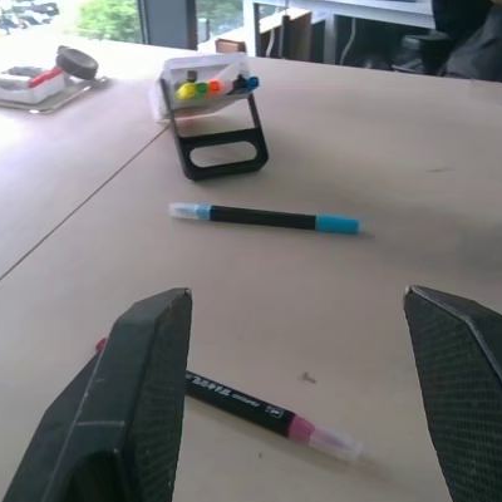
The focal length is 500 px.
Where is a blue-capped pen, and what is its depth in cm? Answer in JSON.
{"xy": [334, 224], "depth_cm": 36.4}
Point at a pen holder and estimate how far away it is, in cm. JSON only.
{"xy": [186, 142], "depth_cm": 41.7}
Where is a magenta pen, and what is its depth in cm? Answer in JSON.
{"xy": [275, 418], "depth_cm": 23.5}
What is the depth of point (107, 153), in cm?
46.4
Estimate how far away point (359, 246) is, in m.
0.353
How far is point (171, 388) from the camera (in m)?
0.082
